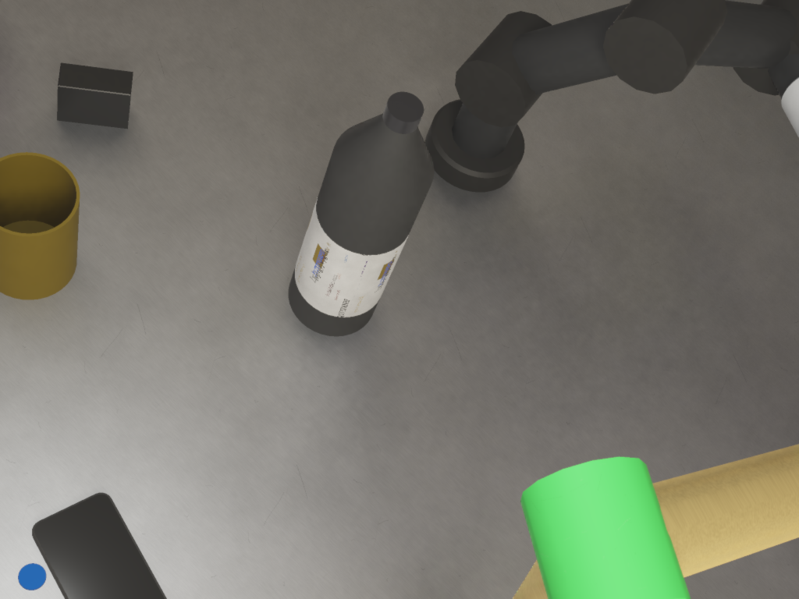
Can you tell if the spot at pixel (x=770, y=26) is more than 7.8 feet away from the camera? (Y/N) Answer: N.
whats closer to the camera the box at (x=94, y=95) or the coin at (x=32, y=576) Answer: coin
Distance of the box at (x=94, y=95) relative to the bottle at (x=362, y=218) in feet? Just the number. Answer: 1.2
